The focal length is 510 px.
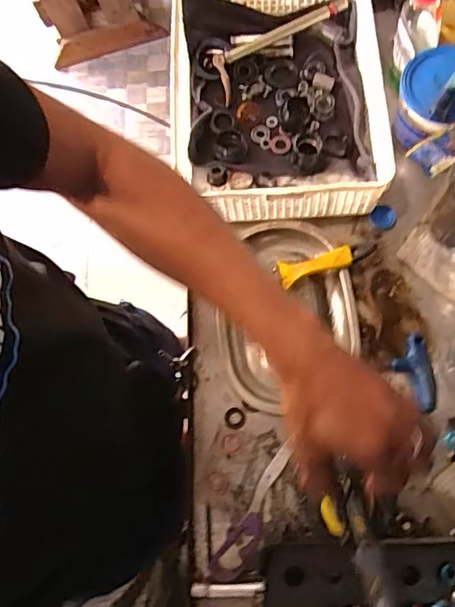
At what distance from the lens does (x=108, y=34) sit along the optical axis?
1749 millimetres

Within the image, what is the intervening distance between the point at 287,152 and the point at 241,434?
13.96 inches

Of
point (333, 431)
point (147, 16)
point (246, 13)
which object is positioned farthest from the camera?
point (147, 16)

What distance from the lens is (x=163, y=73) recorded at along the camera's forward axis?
5.623ft

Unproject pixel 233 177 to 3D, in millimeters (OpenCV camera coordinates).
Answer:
(10, -159, 644)

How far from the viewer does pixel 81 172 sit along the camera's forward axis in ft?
1.28

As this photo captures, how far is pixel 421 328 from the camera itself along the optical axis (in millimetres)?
579

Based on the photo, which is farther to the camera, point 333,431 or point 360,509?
point 360,509

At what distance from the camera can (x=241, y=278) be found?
39.8 cm

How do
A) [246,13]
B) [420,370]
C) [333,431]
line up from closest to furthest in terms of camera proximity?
[333,431], [420,370], [246,13]

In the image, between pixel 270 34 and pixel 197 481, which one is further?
pixel 270 34

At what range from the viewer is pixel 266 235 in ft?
2.03

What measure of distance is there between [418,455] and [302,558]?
6.97 inches

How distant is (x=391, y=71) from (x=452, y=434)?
45.7cm

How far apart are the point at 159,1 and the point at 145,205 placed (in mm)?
1792

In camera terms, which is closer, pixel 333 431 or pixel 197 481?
pixel 333 431

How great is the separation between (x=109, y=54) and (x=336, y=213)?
1.48 metres

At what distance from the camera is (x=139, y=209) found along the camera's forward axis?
1.341 feet

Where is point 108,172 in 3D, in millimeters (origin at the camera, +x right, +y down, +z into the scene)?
(-89, -99, 398)

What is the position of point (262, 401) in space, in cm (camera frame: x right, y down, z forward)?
(4.0, 10.7, 56.3)

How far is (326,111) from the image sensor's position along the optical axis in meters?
0.65

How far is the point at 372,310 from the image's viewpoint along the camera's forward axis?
60.1 cm

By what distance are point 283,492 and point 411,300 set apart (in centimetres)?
26.6
